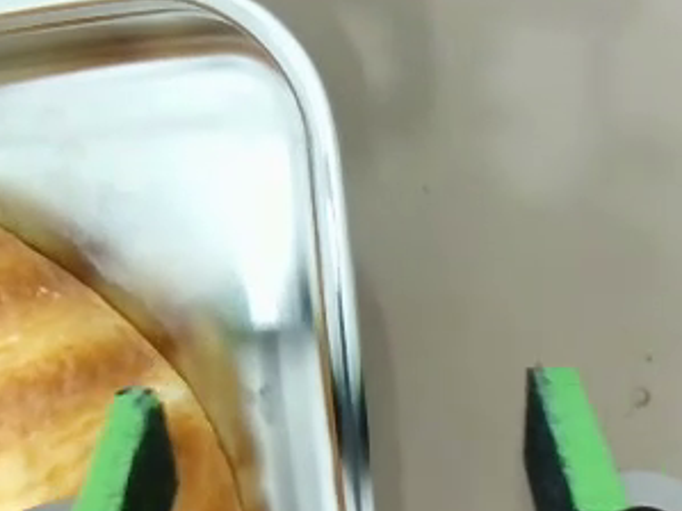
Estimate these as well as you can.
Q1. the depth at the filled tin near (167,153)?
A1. 18.0 centimetres.

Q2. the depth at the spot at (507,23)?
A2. 16.8 centimetres.

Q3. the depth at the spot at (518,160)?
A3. 17.3 centimetres.

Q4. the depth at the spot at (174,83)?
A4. 17.7 centimetres.

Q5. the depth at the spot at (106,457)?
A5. 12.1 centimetres.

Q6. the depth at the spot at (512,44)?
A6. 16.8 centimetres.

